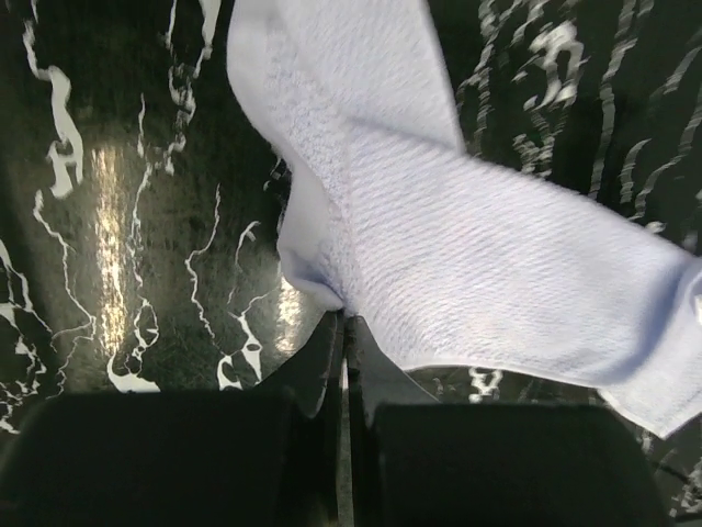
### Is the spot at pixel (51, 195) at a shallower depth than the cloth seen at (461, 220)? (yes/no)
yes

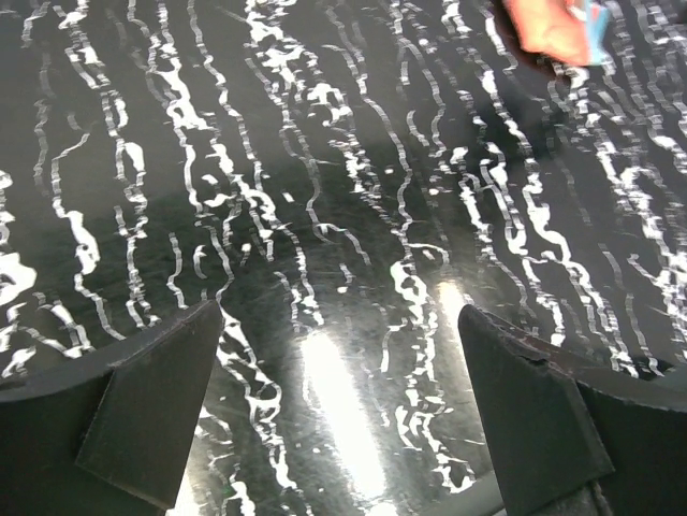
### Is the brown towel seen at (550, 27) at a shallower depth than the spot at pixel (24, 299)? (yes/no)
no

